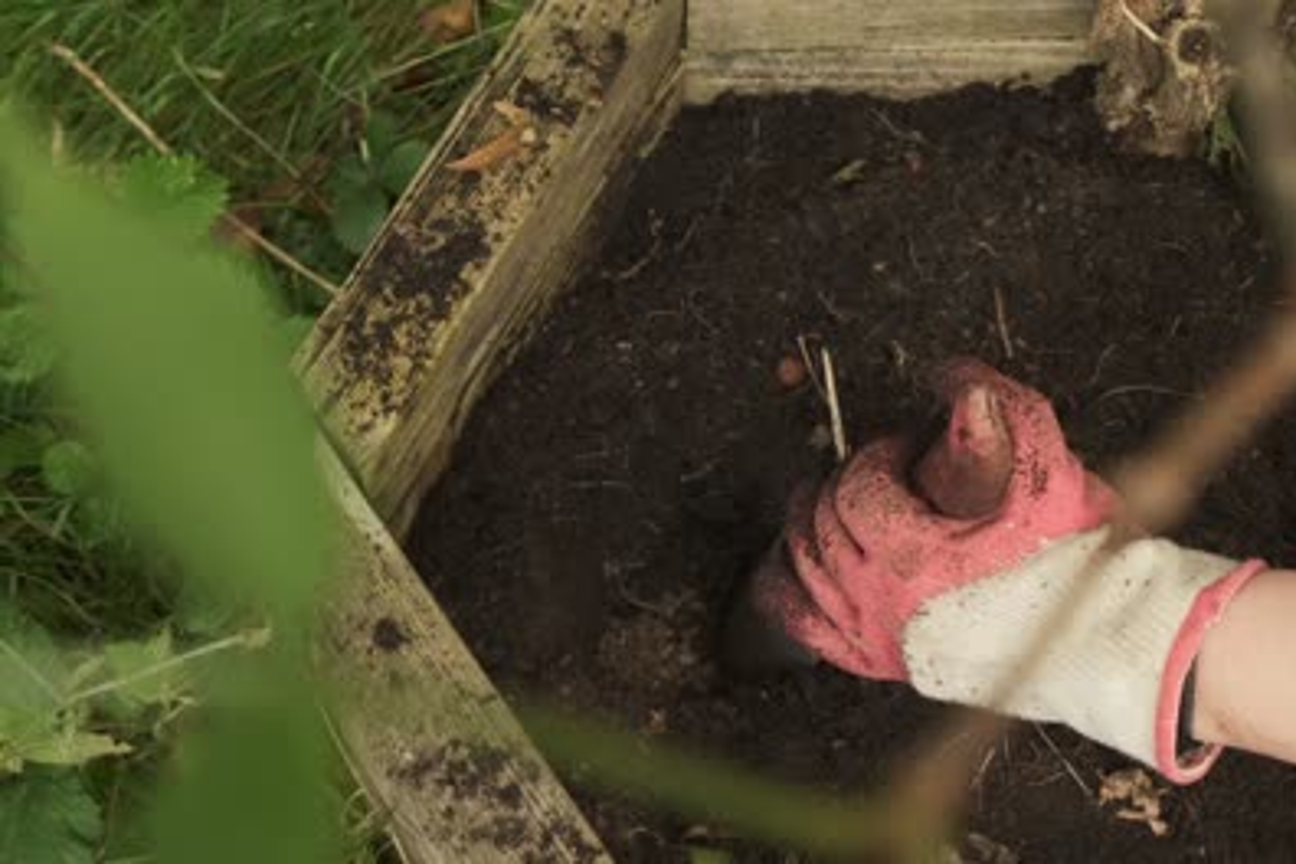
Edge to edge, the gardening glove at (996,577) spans 115 millimetres.
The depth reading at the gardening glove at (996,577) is 994 millimetres.
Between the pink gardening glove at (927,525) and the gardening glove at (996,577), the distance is 37 millimetres.
